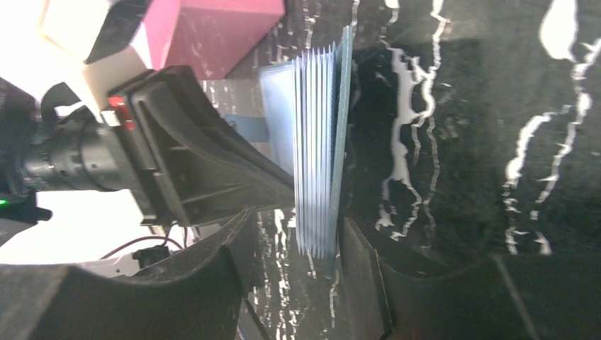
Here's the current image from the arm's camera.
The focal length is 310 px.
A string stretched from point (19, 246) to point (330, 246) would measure 91.4 cm.
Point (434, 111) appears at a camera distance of 13.0 cm.
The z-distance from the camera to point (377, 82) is 15.5 cm.
